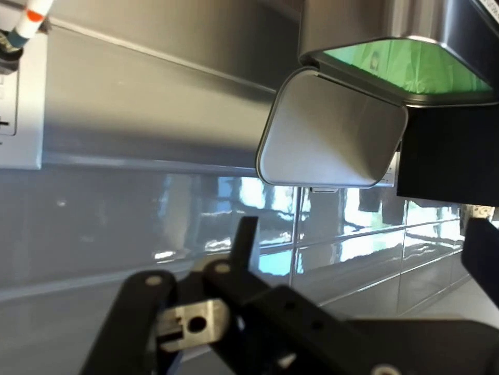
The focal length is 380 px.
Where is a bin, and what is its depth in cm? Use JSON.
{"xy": [369, 21], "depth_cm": 26.9}
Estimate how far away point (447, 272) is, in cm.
118.9
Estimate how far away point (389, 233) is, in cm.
83.2
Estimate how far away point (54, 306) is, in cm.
32.5
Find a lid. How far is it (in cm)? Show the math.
Location: (332, 129)
Opposite edges: (310, 187), (350, 88)
Apparent size = sqrt((350 - 310)^2 + (187 - 88)^2) = 107 px
Physical size ≈ 10.9 cm
Distance = focal length * physical size / apparent size = 380 * 10.9 / 107 = 38.7 cm
